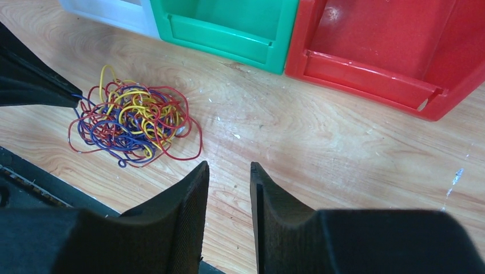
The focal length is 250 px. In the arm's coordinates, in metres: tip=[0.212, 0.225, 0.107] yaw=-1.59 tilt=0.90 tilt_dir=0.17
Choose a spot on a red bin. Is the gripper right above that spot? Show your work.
Red bin: at (391, 51)
Going straight down, the gripper lands at: (257, 156)
Error right in the image ~ 0.118 m
Error up in the image ~ 0.092 m
Image right, in the arm's axes = (cos(yaw), sin(yaw)) = (cos(-1.59), sin(-1.59)) = (-0.019, -1.000)
Image up, in the arm's axes = (-sin(yaw), cos(yaw)) = (1.000, -0.019)
Move = error right * image right + error up * image up = 0.118 * (-0.019, -1.000) + 0.092 * (1.000, -0.019) = (0.090, -0.120) m
Target = tip + move = (0.212, 0.225) + (0.090, -0.120) = (0.302, 0.105) m
Length of the move = sqrt(0.090**2 + (-0.120)**2) = 0.150 m
Lined up (within 0.02 m)? 0.150 >= 0.02, so no
